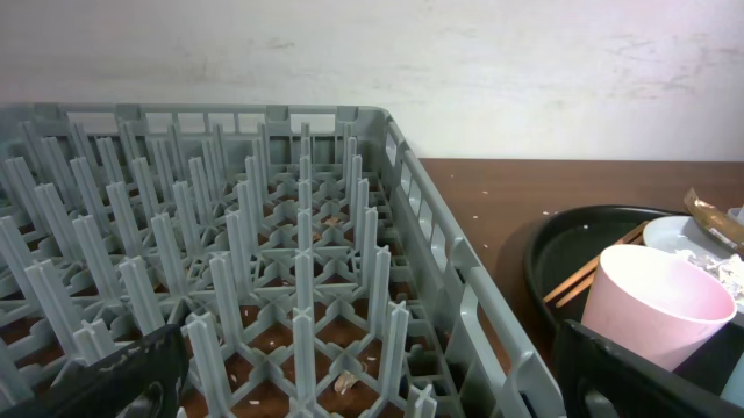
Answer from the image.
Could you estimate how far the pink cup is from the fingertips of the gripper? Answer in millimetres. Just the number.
221
